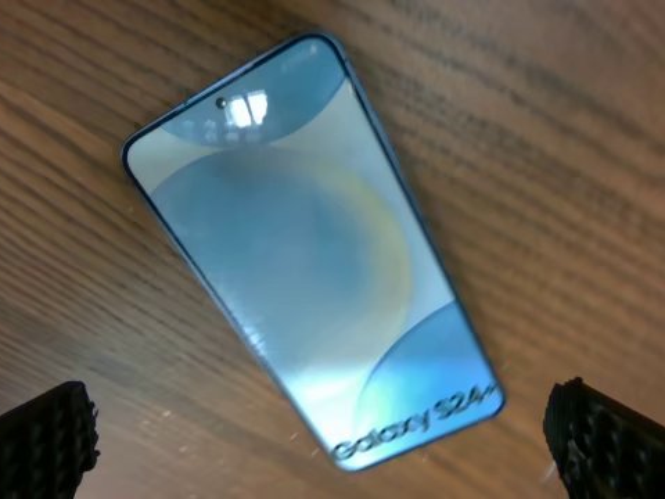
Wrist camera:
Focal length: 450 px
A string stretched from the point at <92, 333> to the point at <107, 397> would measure 3.0 cm.
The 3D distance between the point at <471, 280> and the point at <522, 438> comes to 8.3 cm.
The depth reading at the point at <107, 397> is 17.6 cm.
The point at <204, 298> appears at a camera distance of 16.3 cm.
